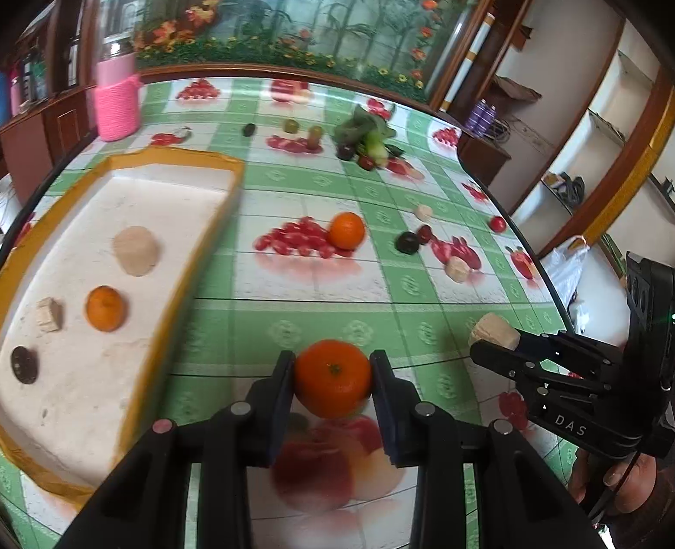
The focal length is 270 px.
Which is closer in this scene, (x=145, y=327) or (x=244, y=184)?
(x=145, y=327)

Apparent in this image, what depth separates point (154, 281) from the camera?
171mm

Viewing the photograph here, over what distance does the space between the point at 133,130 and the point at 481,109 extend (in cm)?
155.4

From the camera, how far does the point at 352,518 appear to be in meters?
0.113

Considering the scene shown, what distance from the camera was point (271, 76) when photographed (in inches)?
34.83

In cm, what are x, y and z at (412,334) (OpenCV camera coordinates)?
(6.4, 5.1, 21.7)

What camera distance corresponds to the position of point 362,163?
14.69 inches

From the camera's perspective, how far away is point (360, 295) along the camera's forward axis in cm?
22.6

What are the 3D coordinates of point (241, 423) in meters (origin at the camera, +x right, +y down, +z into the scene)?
(-0.029, 0.044, 0.067)

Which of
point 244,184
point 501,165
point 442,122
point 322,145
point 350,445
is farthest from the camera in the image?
point 501,165

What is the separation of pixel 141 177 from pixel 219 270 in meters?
0.170

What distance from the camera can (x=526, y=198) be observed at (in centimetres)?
107.4

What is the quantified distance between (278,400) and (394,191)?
34.1 cm

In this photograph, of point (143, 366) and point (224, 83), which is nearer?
point (143, 366)

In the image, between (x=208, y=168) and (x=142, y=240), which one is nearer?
(x=142, y=240)

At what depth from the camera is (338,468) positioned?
134mm

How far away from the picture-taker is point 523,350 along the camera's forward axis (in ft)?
0.546

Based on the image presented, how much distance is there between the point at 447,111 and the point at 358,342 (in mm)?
1704

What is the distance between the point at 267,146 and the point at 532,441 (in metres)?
0.494

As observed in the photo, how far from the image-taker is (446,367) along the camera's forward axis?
8.10 inches

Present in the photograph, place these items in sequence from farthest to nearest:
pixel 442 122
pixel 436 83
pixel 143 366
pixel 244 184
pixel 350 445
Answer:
pixel 436 83 → pixel 442 122 → pixel 244 184 → pixel 350 445 → pixel 143 366

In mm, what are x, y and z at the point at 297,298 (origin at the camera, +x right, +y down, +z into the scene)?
(-31, 19, 205)

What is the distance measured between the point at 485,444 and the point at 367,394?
0.053 m
